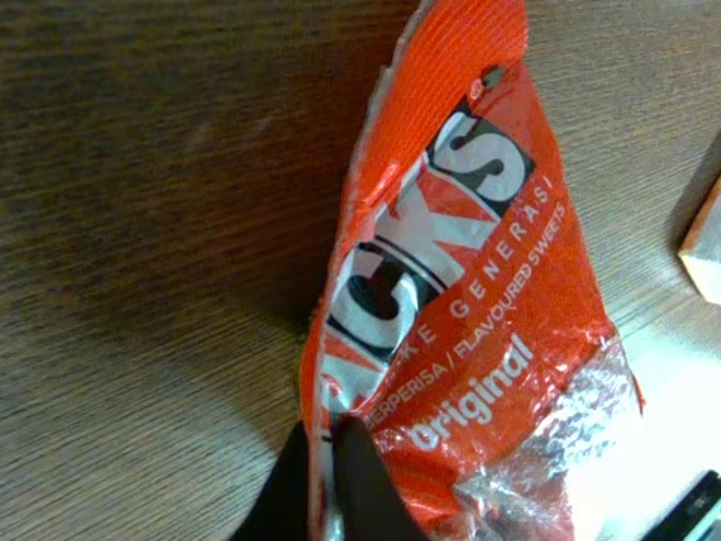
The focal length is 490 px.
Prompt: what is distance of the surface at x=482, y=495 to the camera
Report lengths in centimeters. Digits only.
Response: 10.2

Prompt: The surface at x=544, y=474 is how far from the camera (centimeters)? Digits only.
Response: 10.8

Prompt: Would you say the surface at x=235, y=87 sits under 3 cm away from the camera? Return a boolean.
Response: false

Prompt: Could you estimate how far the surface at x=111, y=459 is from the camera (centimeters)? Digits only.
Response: 8.6

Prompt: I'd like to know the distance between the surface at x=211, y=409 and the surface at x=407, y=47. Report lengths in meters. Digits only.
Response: 0.077

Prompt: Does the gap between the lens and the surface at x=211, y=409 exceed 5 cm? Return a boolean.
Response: true

